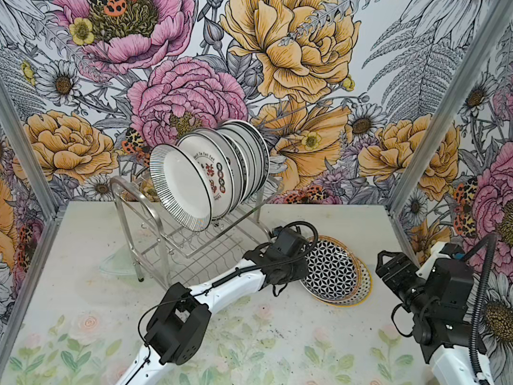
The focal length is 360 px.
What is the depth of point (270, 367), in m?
0.892
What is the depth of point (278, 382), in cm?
86.6
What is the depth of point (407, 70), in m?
0.926
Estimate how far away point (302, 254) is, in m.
0.917
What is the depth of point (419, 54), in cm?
89.8
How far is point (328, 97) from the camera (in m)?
0.983
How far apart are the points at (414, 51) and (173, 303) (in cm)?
84.7
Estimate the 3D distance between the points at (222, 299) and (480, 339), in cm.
41.3
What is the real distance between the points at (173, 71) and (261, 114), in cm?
26.5
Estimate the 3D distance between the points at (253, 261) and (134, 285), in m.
0.412
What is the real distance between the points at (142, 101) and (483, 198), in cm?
90.3
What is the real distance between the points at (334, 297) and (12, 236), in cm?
92.7
